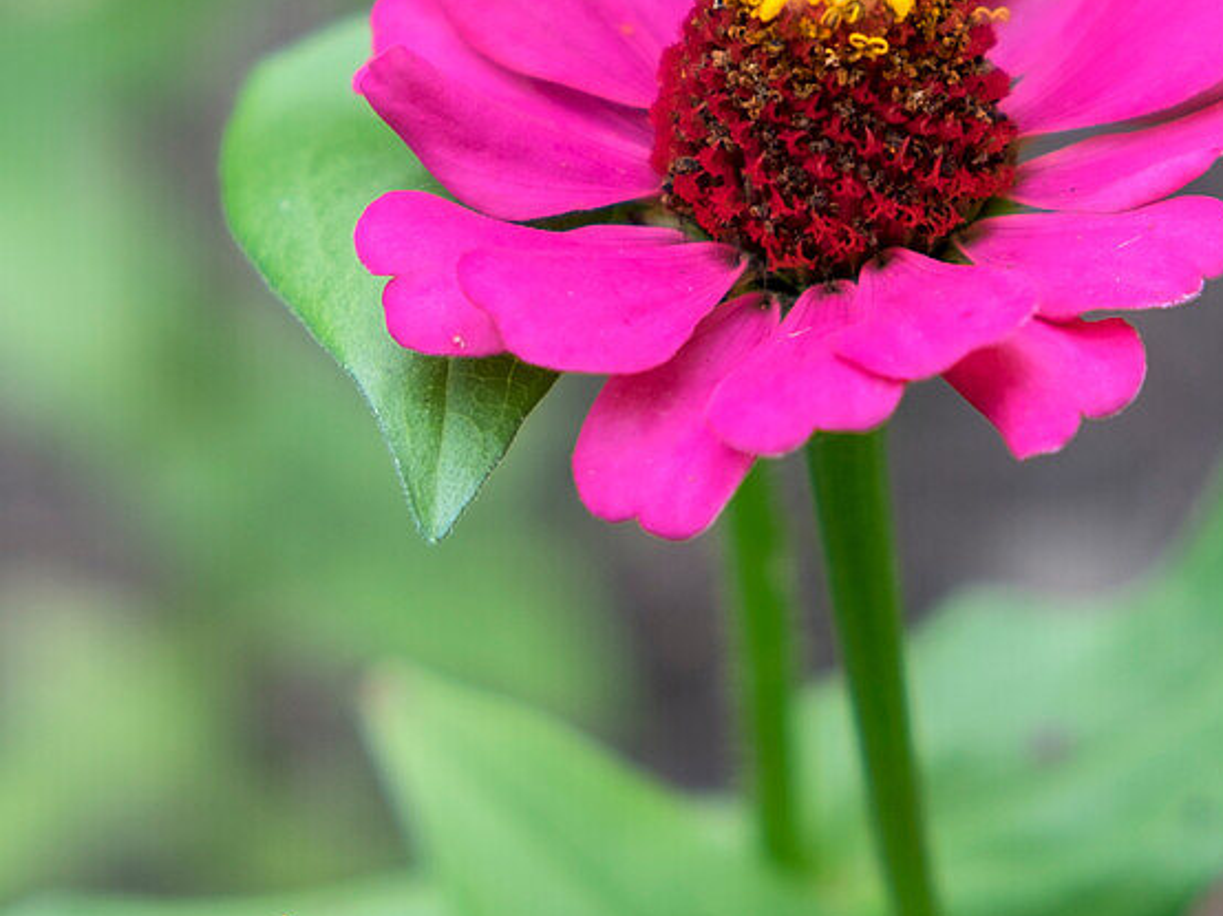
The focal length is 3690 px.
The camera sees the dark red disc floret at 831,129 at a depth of 20.8 centimeters.
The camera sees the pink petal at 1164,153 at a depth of 20.1 centimeters.
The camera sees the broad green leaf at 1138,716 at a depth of 27.8 centimeters.
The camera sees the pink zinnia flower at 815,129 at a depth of 20.9 centimeters.
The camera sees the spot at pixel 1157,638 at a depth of 28.2 centimeters.
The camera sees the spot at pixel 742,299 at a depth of 20.4 centimeters.
